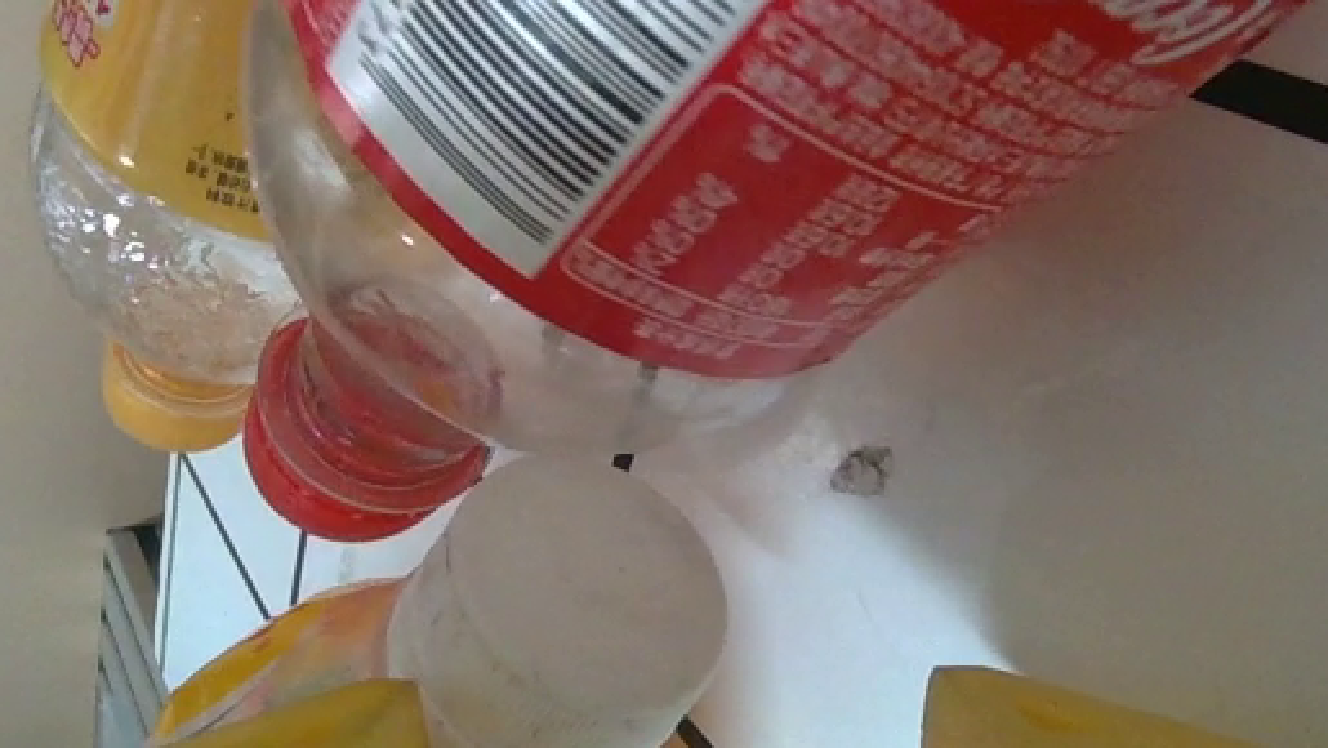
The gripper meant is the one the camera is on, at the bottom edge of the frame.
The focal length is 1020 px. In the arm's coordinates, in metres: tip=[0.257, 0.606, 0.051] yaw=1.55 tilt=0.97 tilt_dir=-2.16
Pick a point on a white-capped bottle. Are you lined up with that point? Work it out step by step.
White-capped bottle: pixel (560, 625)
Where the gripper would land if lowered straight down: (671, 727)
Gap right in the image ≈ -0.006 m
Gap up in the image ≈ 0.010 m
Image right, in the arm's axes = (cos(yaw), sin(yaw)) = (cos(1.55), sin(1.55)) = (0.021, 1.000)
Image up, in the arm's axes = (-sin(yaw), cos(yaw)) = (-1.000, 0.021)
Move = gap right · image right + gap up · image up = -0.006 · (0.021, 1.000) + 0.010 · (-1.000, 0.021) = (-0.010, -0.006) m
New position = tip + move = (0.257, 0.606) + (-0.010, -0.006) = (0.247, 0.600) m
Distance to move = √((-0.010)² + (-0.006)²) = 0.012 m
Lined up (within 0.02 m)? 0.012 < 0.02, so yes
